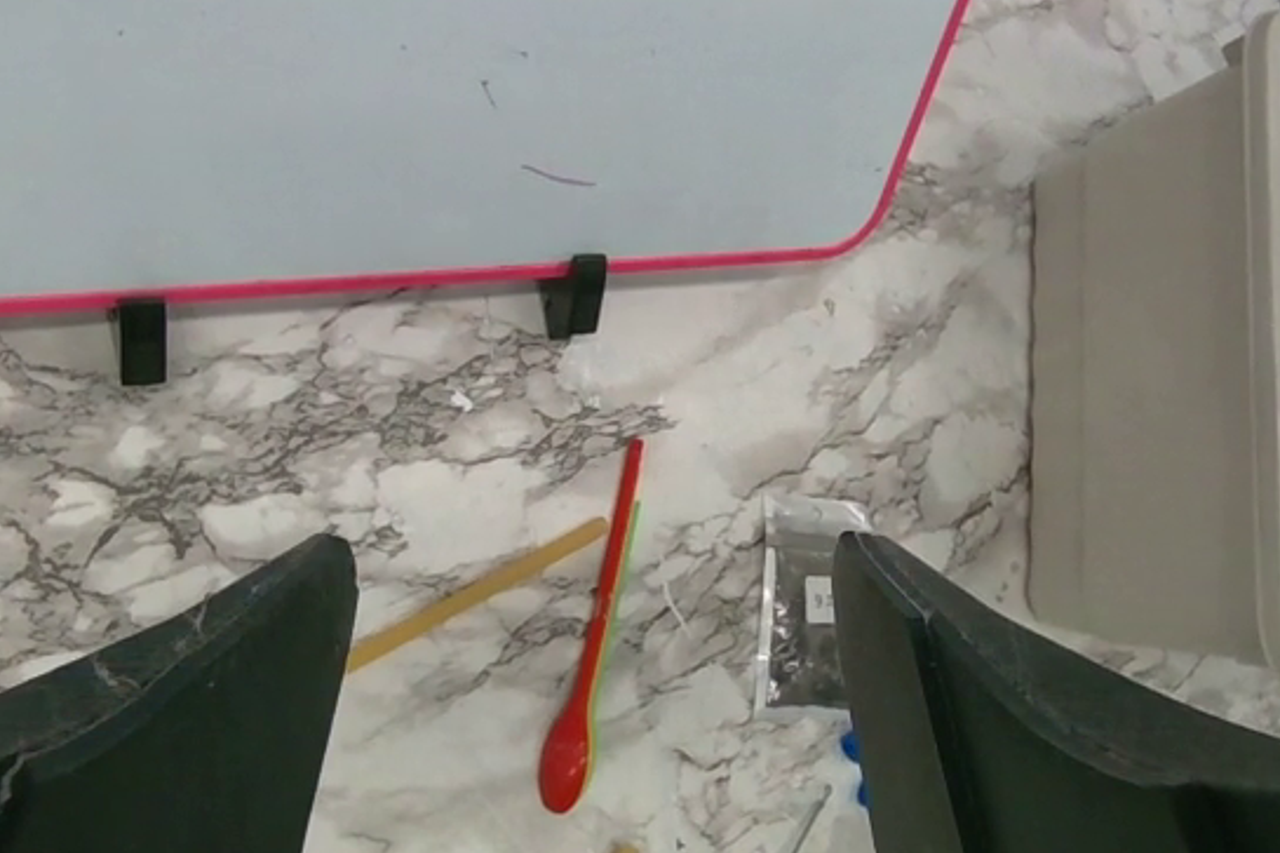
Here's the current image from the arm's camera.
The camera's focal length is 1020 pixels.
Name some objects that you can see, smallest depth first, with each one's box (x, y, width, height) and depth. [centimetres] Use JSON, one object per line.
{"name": "wooden stick", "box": [345, 517, 263, 157], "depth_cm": 35.5}
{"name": "red plastic spoon", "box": [538, 439, 106, 374], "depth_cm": 37.8}
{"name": "clear plastic packet", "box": [754, 493, 117, 221], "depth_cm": 43.7}

